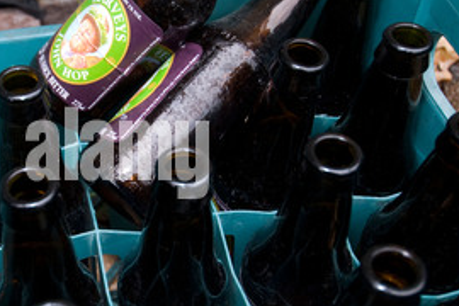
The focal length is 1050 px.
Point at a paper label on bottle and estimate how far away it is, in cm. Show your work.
Location: (97, 45)
Endpoints: (58, 96), (133, 2)
Size in the image = sqrt((133 - 58)^2 + (96 - 2)^2) = 120 px
Actual size ≈ 6.5 cm
Depth = focal length * actual size / size in the image = 1050 * 6.5 / 120 = 56.9 cm
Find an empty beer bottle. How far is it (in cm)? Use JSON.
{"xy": [209, 82], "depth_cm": 57.9}
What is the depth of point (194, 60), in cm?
57.3
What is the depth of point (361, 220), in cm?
58.0
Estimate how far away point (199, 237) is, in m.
0.525
